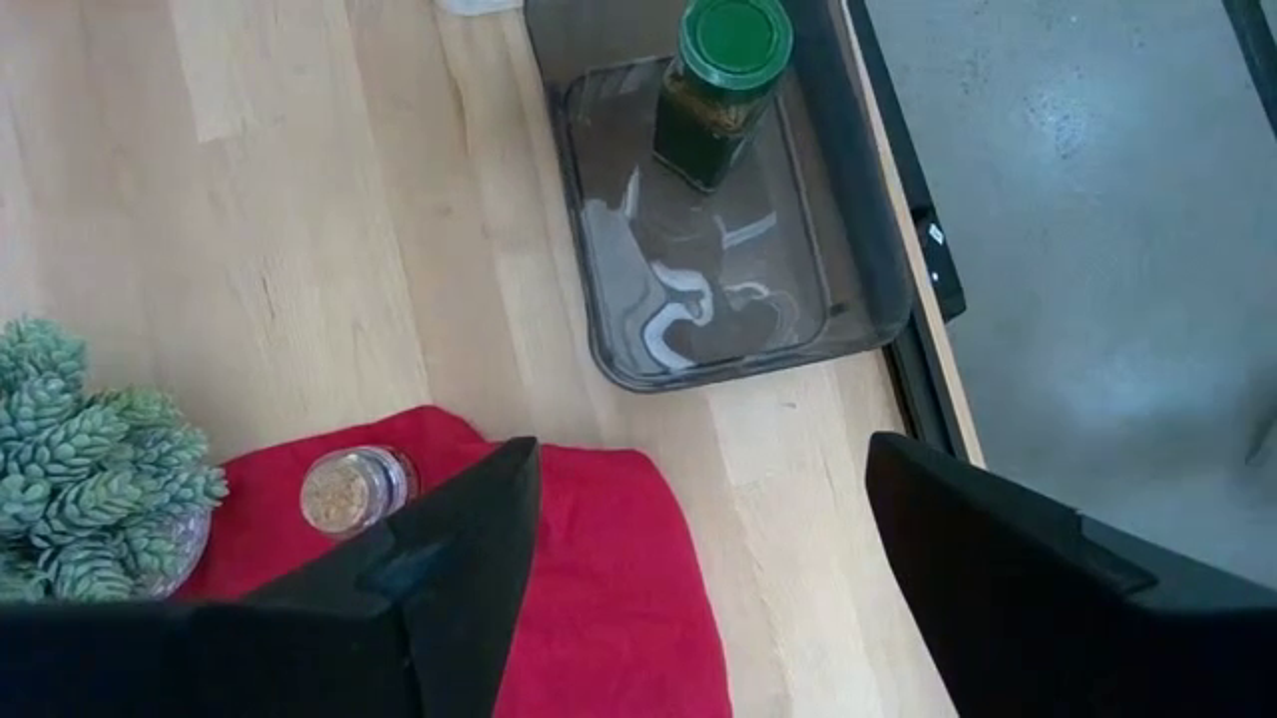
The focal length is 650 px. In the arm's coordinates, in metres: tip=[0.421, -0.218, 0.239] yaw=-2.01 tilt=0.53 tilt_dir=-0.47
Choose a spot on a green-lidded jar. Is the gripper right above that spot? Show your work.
Green-lidded jar: at (725, 70)
Spot straight below the gripper: (649, 471)
Error right in the picture ~ 0.026 m
Error up in the picture ~ 0.156 m
Picture right, in the arm's axes = (cos(yaw), sin(yaw)) = (cos(-2.01), sin(-2.01)) = (-0.425, -0.905)
Picture up, in the arm's axes = (-sin(yaw), cos(yaw)) = (0.905, -0.425)
Move = error right * picture right + error up * picture up = 0.026 * (-0.425, -0.905) + 0.156 * (0.905, -0.425) = (0.130, -0.090) m
New position = tip + move = (0.421, -0.218) + (0.130, -0.090) = (0.551, -0.308) m
Length of the move = sqrt(0.130**2 + (-0.090)**2) = 0.158 m
Lined up (within 0.02 m)? 0.158 >= 0.02, so no
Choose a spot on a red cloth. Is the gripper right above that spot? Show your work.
Red cloth: at (619, 649)
Spot straight below the gripper: (649, 471)
Error right in the picture ~ -0.014 m
Error up in the picture ~ -0.080 m
Picture right, in the arm's axes = (cos(yaw), sin(yaw)) = (cos(-2.01), sin(-2.01)) = (-0.425, -0.905)
Picture up, in the arm's axes = (-sin(yaw), cos(yaw)) = (0.905, -0.425)
Move = error right * picture right + error up * picture up = -0.014 * (-0.425, -0.905) + (-0.080) * (0.905, -0.425) = (-0.066, 0.047) m
New position = tip + move = (0.421, -0.218) + (-0.066, 0.047) = (0.355, -0.171) m
Length of the move = sqrt((-0.066)**2 + 0.047**2) = 0.081 m
Lined up (within 0.02 m)? 0.081 >= 0.02, so no
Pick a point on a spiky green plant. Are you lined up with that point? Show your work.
Spiky green plant: at (108, 475)
Spot straight below the gripper: (649, 471)
Error right in the picture ~ -0.208 m
Error up in the picture ~ -0.003 m
Picture right, in the arm's axes = (cos(yaw), sin(yaw)) = (cos(-2.01), sin(-2.01)) = (-0.425, -0.905)
Picture up, in the arm's axes = (-sin(yaw), cos(yaw)) = (0.905, -0.425)
Move = error right * picture right + error up * picture up = -0.208 * (-0.425, -0.905) + (-0.003) * (0.905, -0.425) = (0.086, 0.190) m
New position = tip + move = (0.421, -0.218) + (0.086, 0.190) = (0.507, -0.028) m
Length of the move = sqrt(0.086**2 + 0.190**2) = 0.209 m
Lined up (within 0.02 m)? 0.209 >= 0.02, so no
